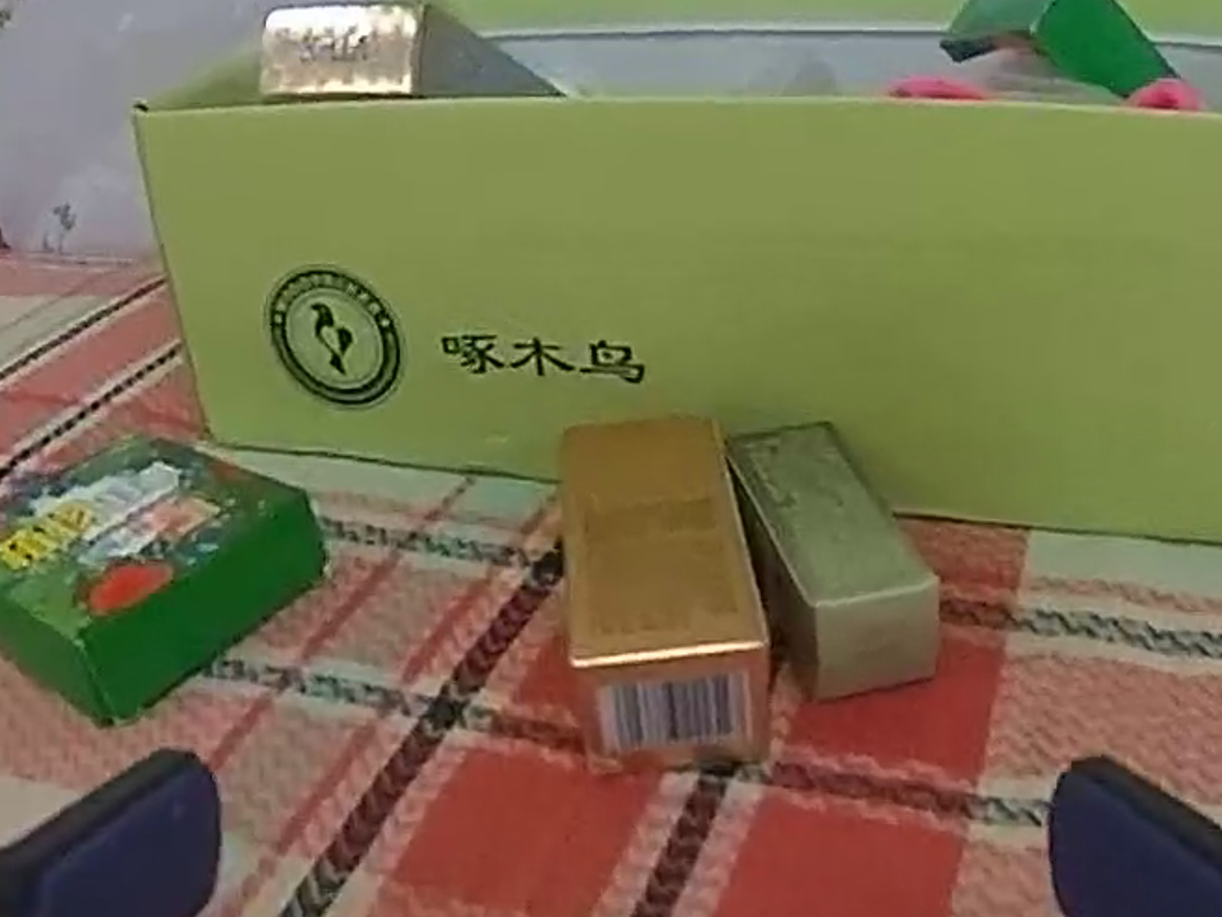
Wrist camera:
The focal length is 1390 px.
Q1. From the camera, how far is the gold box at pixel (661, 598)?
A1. 226 millimeters.

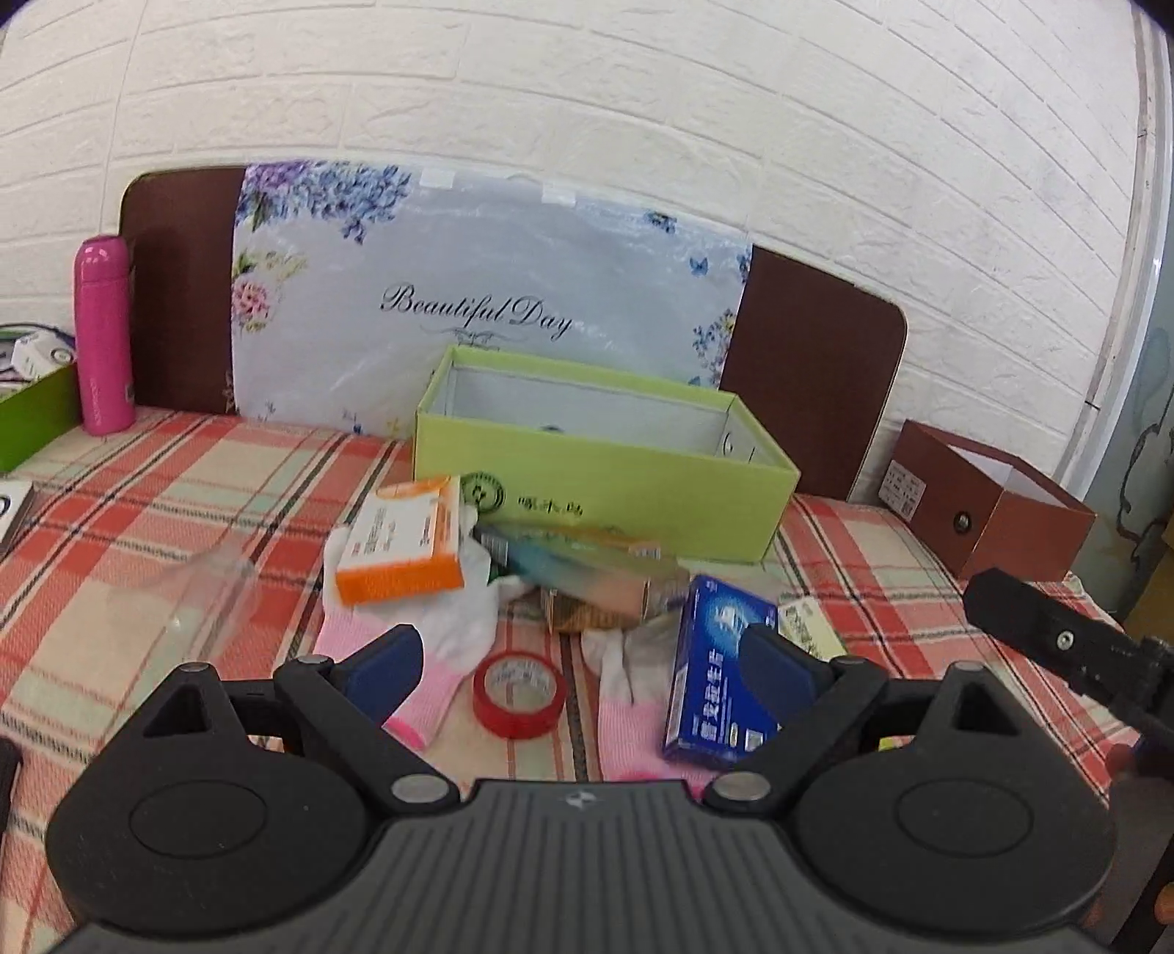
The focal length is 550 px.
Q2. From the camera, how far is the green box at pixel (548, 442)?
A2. 355 millimeters.

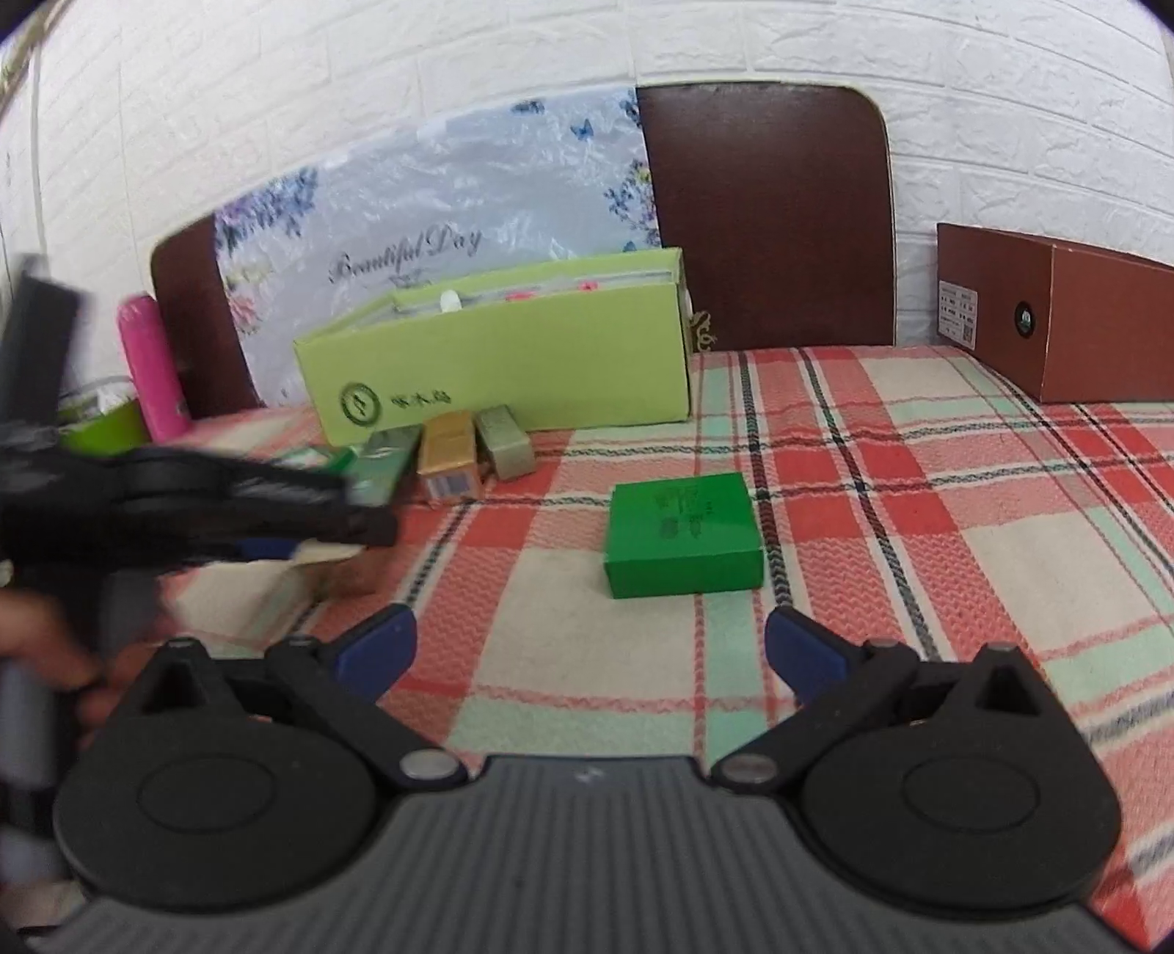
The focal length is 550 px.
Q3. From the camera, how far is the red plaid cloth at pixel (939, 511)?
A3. 221 millimeters.

